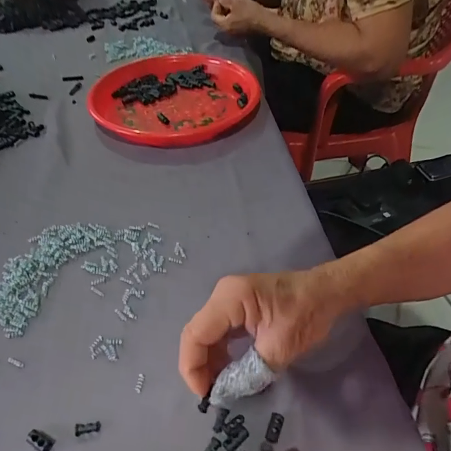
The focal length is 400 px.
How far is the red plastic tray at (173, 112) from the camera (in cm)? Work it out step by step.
Edges: (86, 106), (261, 91)
Real span ≈ 26.6 cm
Apparent span = √((261 − 86)² + (106 − 91)²) = 176 px
Distance = focal length × real span ÷ apparent span = 400 × 26.6 ÷ 176 = 60.5 cm
